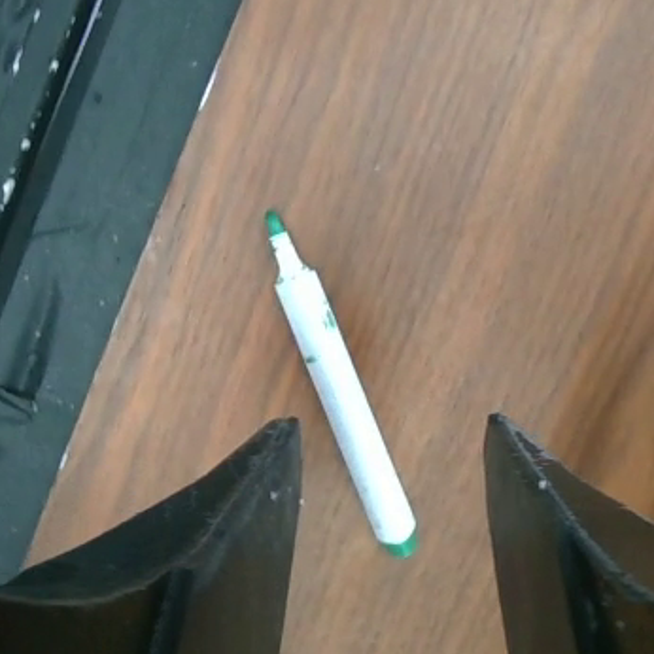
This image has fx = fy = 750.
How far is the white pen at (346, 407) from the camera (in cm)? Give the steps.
Actual size ≈ 11.5 cm
Endpoints: (269, 212), (406, 556)
Size in the image = √((406 − 269)² + (556 − 212)²) = 370 px
Depth = focal length × actual size ÷ size in the image = 750 × 11.5 ÷ 370 = 23.3 cm
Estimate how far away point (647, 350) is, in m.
0.246
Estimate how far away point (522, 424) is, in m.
0.241
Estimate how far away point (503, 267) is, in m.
0.232
